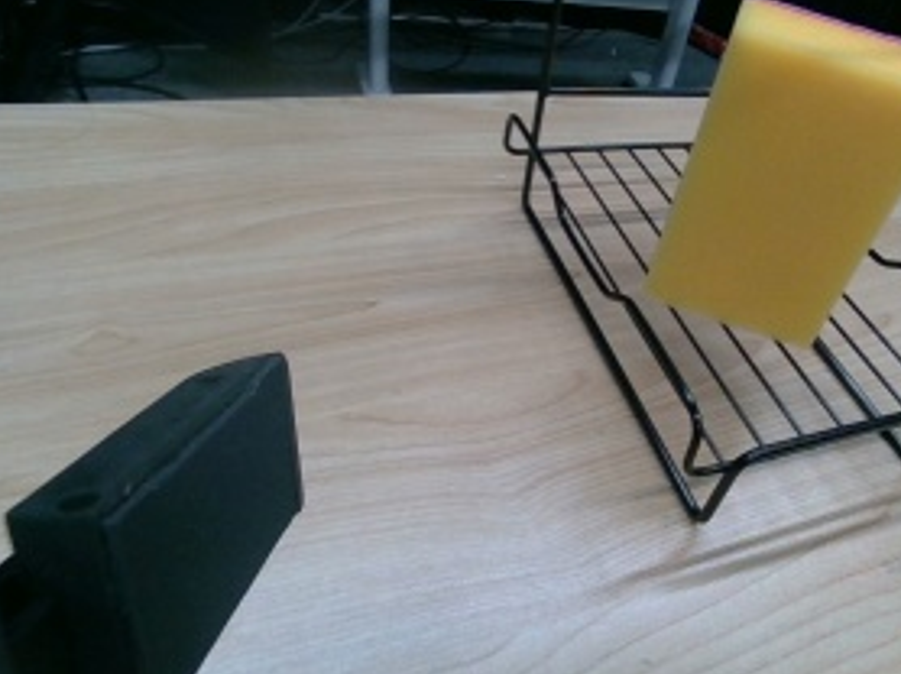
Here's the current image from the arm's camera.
> In the real world, how wide is the yellow sponge at 834,102?
A) 2.6 inches
B) 5.3 inches
A
> If you measured the yellow sponge at 834,102 with a tape, what would you get along its longest side?
A) 4.3 inches
B) 8.7 inches
A
> Nearer to camera: the yellow sponge at 834,102, or the rack at 743,400?
A) the yellow sponge
B) the rack
A
